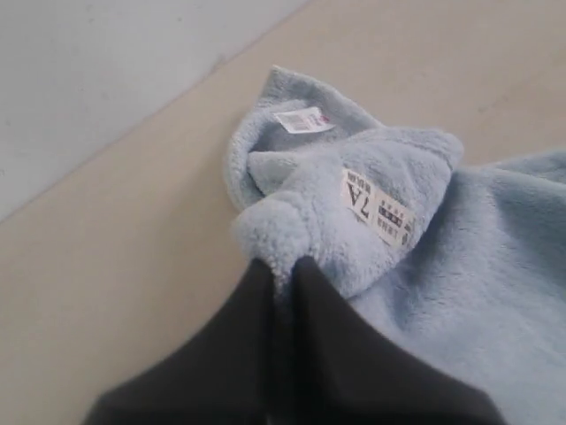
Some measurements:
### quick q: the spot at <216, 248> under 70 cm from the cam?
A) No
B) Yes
B

